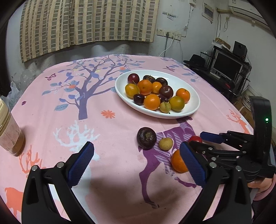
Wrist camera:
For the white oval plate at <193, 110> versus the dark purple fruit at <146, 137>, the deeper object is the white oval plate.
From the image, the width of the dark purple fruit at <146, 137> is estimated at 4 centimetres.
